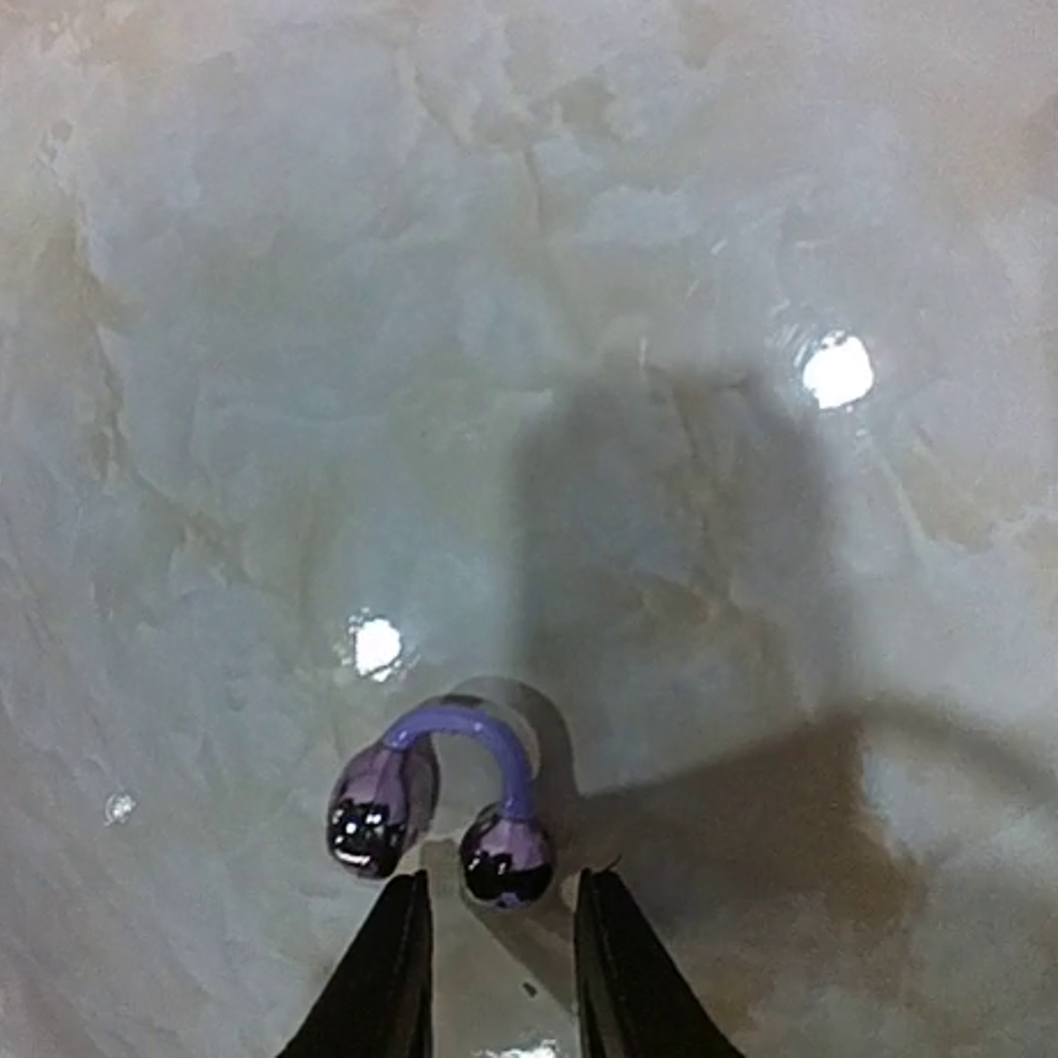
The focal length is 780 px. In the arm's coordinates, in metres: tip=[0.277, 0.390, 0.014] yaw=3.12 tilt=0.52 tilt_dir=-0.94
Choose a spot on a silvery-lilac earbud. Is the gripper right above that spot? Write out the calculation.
Silvery-lilac earbud: at (384, 799)
Spot straight below the gripper: (501, 906)
Error right in the picture ~ -0.012 m
Error up in the picture ~ 0.017 m
Picture right, in the arm's axes = (cos(yaw), sin(yaw)) = (cos(3.12), sin(3.12)) = (-1.000, 0.022)
Picture up, in the arm's axes = (-sin(yaw), cos(yaw)) = (-0.022, -1.000)
Move = error right * picture right + error up * picture up = -0.012 * (-1.000, 0.022) + 0.017 * (-0.022, -1.000) = (0.012, -0.017) m
Goal = tip + move = (0.277, 0.390) + (0.012, -0.017) = (0.289, 0.373) m
Distance to move = sqrt(0.012**2 + (-0.017)**2) = 0.021 m
Lined up (within 0.02 m)? 0.021 >= 0.02, so no
